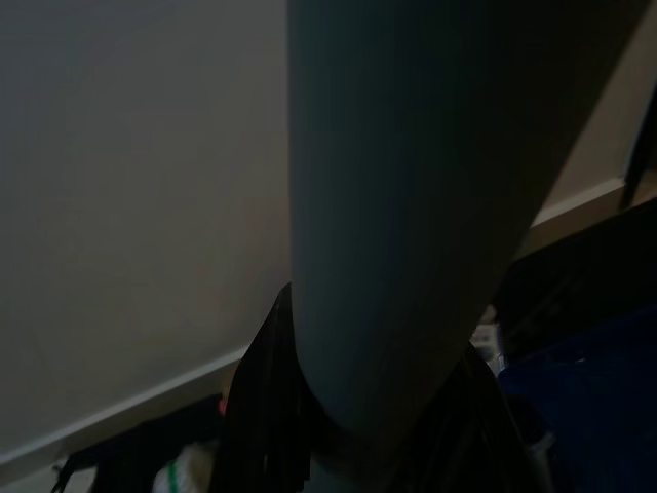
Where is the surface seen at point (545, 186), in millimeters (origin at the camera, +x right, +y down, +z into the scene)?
(22, -6, 43)

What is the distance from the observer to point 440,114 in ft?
0.122

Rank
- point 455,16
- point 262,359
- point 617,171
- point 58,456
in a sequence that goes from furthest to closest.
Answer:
1. point 58,456
2. point 617,171
3. point 262,359
4. point 455,16

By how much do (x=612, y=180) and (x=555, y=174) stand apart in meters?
0.788

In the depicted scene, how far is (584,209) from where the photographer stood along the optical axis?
2.335 feet

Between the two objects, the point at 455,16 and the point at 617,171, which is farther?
the point at 617,171

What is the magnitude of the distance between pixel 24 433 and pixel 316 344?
959 mm

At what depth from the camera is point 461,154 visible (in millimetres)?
38

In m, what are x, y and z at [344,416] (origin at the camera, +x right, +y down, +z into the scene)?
(0.002, 0.026, 0.065)

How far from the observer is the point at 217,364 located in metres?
0.750

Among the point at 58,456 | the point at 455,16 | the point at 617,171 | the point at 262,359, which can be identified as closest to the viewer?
the point at 455,16

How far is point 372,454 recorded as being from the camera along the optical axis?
7.3 centimetres

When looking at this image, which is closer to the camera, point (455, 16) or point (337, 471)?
point (455, 16)

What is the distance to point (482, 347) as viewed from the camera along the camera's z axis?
2.244 feet

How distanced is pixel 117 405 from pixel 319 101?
2.918 feet

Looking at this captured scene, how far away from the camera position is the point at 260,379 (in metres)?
0.066

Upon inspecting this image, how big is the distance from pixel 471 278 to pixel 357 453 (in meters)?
0.042

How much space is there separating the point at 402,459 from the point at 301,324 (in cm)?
3.7

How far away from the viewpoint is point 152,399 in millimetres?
770

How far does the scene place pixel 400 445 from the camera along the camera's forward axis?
7.4 cm

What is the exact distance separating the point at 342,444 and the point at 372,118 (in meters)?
0.056

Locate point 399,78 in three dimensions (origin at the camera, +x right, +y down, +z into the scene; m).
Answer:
(0.006, -0.015, 0.037)

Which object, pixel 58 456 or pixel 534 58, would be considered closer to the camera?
pixel 534 58
